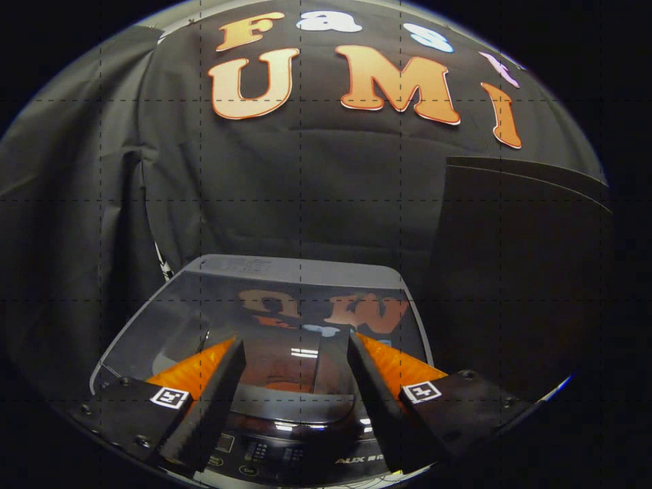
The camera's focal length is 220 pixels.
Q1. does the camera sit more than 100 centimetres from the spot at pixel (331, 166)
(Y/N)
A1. N

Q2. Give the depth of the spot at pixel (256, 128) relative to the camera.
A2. In camera coordinates, the spot at pixel (256, 128) has a depth of 52.6 centimetres.

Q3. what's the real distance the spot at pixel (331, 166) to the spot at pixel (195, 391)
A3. The estimated distance from the spot at pixel (195, 391) to the spot at pixel (331, 166) is 58.0 centimetres.

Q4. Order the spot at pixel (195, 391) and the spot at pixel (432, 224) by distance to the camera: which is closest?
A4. Between the spot at pixel (195, 391) and the spot at pixel (432, 224), the one more in the foreground is the spot at pixel (195, 391).

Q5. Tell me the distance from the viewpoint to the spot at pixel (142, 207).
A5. The distance between the lens and the spot at pixel (142, 207) is 58.2 centimetres.

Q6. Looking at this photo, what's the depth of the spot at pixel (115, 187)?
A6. Looking through the camera, the spot at pixel (115, 187) is about 47.0 centimetres away.

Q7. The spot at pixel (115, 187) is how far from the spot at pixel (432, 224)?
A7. The segment joining the spot at pixel (432, 224) and the spot at pixel (115, 187) has a length of 100.9 centimetres.

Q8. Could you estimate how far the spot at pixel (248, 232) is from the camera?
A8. The z-distance from the camera to the spot at pixel (248, 232) is 64.9 centimetres.

